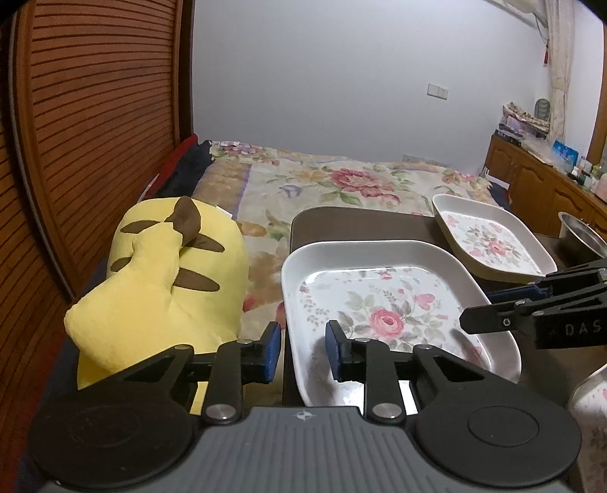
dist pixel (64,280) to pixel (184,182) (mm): 479
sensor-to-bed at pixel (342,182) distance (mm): 1007
